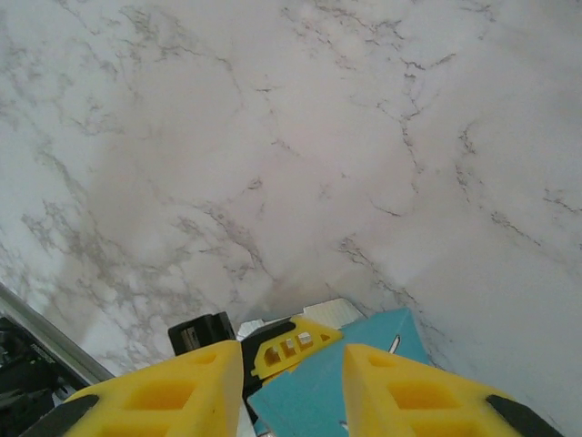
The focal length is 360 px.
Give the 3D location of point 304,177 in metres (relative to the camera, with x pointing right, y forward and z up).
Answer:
(0.010, 0.264, 0.033)

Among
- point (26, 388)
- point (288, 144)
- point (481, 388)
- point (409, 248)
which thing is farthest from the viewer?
point (26, 388)

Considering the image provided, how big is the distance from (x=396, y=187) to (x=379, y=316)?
9.0 centimetres

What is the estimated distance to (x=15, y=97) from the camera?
15.92 inches

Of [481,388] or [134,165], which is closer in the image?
[481,388]

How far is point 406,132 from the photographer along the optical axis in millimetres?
227

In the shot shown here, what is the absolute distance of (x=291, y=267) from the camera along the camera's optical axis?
28.0 centimetres

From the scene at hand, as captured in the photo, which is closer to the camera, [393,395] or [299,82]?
[393,395]

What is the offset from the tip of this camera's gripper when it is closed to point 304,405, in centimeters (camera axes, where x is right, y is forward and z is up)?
(0.5, 4.4, -3.5)

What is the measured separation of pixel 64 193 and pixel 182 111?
19.2 cm

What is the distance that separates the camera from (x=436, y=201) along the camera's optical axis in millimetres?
226

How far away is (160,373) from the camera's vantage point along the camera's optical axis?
0.07m

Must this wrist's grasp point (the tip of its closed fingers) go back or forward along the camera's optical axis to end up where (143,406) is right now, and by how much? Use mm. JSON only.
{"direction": "back", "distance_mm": 25}

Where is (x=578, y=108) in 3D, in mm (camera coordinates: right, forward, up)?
(153, 188, 60)

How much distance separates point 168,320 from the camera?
0.35 m

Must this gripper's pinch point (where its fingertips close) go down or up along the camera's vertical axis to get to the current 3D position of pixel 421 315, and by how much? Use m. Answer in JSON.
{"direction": "down", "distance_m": 0.027}

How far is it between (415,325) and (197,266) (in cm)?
18.9

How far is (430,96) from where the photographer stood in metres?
0.22

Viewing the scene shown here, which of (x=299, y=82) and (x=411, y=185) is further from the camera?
(x=299, y=82)

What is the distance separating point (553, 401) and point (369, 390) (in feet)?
0.72

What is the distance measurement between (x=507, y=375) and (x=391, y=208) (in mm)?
128

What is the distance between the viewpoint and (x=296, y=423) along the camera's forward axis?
131 millimetres

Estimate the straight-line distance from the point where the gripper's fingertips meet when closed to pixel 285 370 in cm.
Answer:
13.9

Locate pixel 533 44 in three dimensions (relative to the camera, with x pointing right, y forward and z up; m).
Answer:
(0.132, 0.192, 0.096)

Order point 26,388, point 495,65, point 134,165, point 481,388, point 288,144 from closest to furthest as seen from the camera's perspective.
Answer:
point 481,388 < point 495,65 < point 288,144 < point 134,165 < point 26,388

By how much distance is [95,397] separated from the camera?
6.3 centimetres

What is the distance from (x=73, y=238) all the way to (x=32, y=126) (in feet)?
0.44
